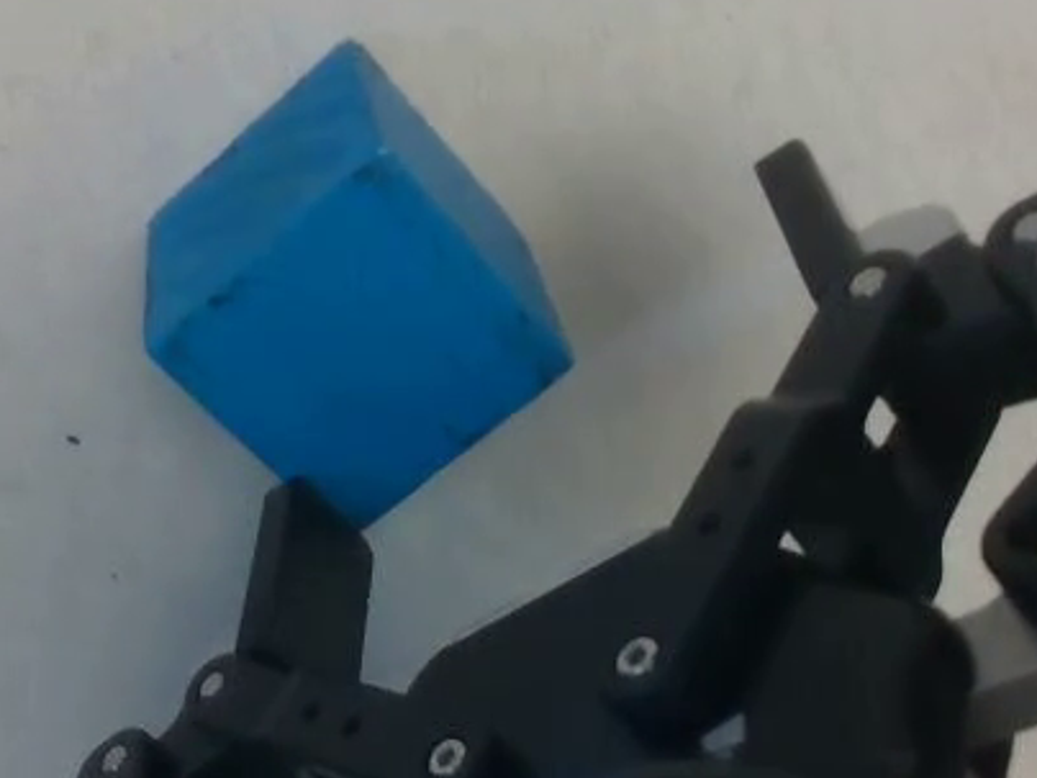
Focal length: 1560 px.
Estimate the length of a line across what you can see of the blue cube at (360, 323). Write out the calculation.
True size ≈ 6.6 cm
Edge pixels: (218, 158), (468, 448)
Size in the image = √((468 − 218)² + (448 − 158)²) = 383 px
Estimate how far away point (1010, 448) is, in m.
0.344
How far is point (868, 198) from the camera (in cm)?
28.9
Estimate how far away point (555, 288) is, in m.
0.293
